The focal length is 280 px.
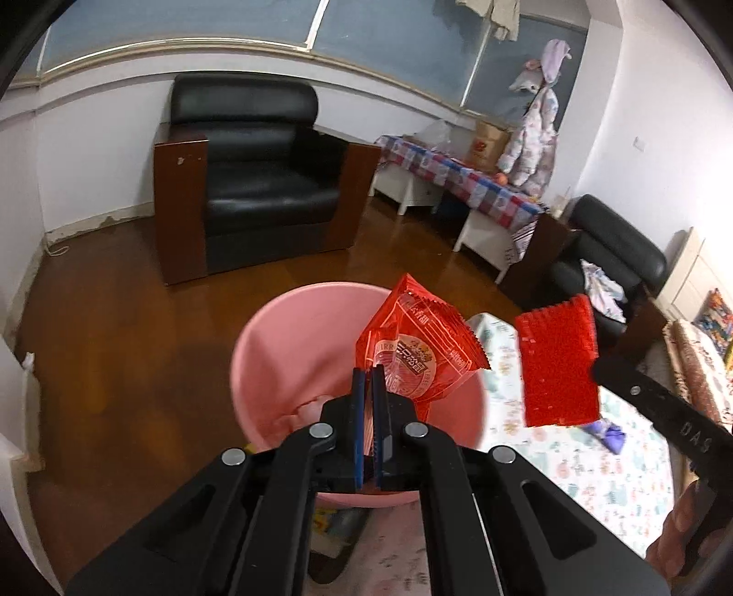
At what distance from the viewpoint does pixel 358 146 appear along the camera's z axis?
1.013 m

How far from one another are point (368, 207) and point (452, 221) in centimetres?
74.7

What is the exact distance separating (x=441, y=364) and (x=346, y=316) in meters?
0.186

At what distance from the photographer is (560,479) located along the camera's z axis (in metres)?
0.212

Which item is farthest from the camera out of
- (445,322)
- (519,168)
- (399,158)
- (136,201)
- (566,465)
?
(399,158)

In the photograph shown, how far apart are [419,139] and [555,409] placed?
2174mm

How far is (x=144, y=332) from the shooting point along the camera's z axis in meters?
0.725

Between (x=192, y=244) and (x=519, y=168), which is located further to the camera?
(x=519, y=168)

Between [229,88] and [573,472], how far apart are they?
66.69 inches

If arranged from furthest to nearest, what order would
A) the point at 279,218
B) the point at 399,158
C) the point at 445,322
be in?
1. the point at 399,158
2. the point at 279,218
3. the point at 445,322

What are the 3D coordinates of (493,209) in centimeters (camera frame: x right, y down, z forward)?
(73.1, -53.6, 147.0)

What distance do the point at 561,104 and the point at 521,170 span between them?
28.97 inches

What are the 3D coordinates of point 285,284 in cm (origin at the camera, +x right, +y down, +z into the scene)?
(-33.3, -7.1, 110.9)

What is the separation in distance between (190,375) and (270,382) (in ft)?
1.912

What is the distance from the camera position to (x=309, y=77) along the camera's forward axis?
1240 millimetres

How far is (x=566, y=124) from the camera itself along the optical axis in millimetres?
1332

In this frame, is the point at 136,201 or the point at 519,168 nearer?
the point at 136,201

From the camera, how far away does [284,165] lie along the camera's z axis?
3.977 feet

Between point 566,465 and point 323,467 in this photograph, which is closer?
point 323,467

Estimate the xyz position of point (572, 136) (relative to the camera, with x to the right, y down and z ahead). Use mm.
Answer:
(1452, -1166, 1336)

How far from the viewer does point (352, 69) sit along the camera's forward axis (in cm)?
133.0

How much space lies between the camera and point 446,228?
81.80 inches

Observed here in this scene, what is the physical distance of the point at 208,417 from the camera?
62.0cm
